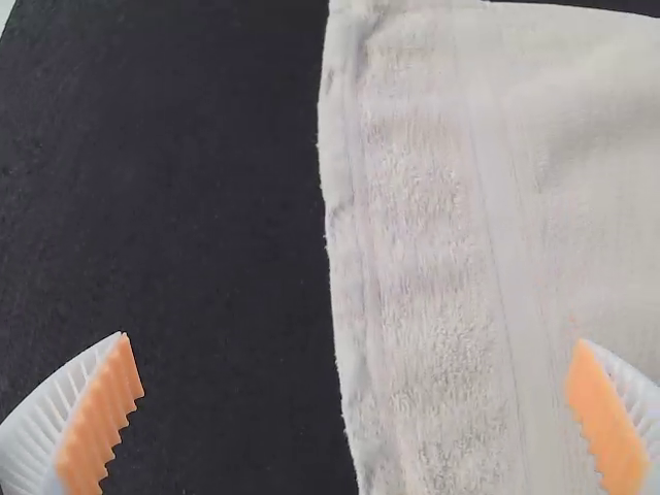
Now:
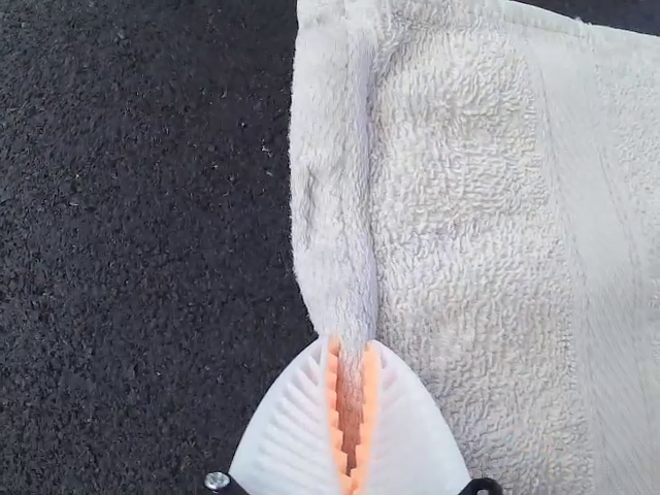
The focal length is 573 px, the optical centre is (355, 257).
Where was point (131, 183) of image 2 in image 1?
[249, 83]
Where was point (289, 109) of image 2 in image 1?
[322, 52]
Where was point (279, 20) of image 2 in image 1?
[318, 14]
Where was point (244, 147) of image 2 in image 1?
[301, 68]
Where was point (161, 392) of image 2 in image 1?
[258, 161]
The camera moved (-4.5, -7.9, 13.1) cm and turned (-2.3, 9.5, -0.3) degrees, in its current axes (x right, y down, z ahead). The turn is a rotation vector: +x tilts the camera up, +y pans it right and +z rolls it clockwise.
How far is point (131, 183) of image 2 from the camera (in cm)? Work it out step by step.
Same point in image 1: (249, 83)
Lens distortion: too large to triangulate
Estimated depth ≈ 11.5 cm
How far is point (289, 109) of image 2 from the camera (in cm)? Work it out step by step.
Same point in image 1: (322, 52)
Lens distortion: too large to triangulate
Estimated depth ≈ 12.6 cm
